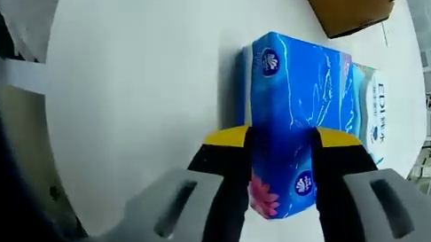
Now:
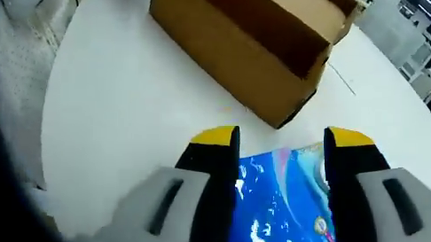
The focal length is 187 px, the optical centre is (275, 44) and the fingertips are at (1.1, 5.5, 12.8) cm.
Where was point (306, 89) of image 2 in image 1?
[379, 9]
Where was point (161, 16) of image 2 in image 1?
out of view
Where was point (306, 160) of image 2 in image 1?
[357, 76]
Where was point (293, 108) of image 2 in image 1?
[355, 24]
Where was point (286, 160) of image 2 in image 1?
[347, 66]
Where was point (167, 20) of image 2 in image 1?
out of view
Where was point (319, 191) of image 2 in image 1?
[358, 109]
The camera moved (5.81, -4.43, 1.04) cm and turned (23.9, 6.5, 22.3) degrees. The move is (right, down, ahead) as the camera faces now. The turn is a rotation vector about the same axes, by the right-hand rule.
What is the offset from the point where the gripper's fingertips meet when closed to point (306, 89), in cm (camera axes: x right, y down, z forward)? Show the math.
Match in image 1: (379, 9)
Lens distortion: too large to triangulate
Depth by eye ≈ 20.0 cm
Right of the camera = (x - centre x) * depth / focal length = (306 - 275) * 20.0 / 187 = 3.3 cm
Down from the camera = (y - centre y) * depth / focal length = (89 - 44) * 20.0 / 187 = 4.8 cm
Offset = (right, down, depth) - fingertips = (3.3, 4.8, 20.0) - (1.1, 5.5, 12.8) = (2.2, -0.7, 7.2) cm
Is that point where the fingertips would close? no
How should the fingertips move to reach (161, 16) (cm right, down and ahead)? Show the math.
Match in image 1: out of view, so can't triangulate
Depth by eye ≈ 26.5 cm
Right of the camera ≈ -18.8 cm
Down from the camera ≈ -4.6 cm
Offset = (right, down, depth) - fingertips = (-18.8, -4.6, 26.5) - (1.1, 5.5, 12.8) = (-19.9, -10.1, 13.7) cm
Is that point where the fingertips would close? no
